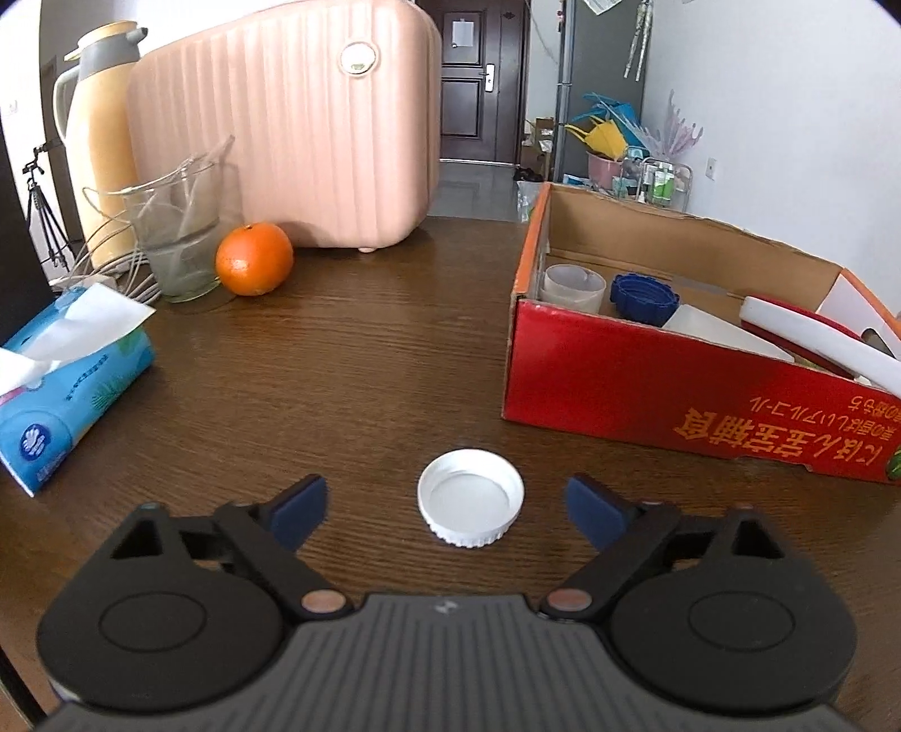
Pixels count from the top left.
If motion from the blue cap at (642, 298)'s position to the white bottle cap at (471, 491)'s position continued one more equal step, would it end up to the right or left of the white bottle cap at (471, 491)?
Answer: left
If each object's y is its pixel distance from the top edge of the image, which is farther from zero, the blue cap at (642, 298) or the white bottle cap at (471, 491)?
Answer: the white bottle cap
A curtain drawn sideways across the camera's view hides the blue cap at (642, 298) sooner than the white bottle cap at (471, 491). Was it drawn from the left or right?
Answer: right
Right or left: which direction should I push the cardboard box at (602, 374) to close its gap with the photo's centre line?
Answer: left
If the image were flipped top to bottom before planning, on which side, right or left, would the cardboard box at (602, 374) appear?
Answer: right
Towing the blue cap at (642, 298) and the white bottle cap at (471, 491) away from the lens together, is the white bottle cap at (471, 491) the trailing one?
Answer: yes
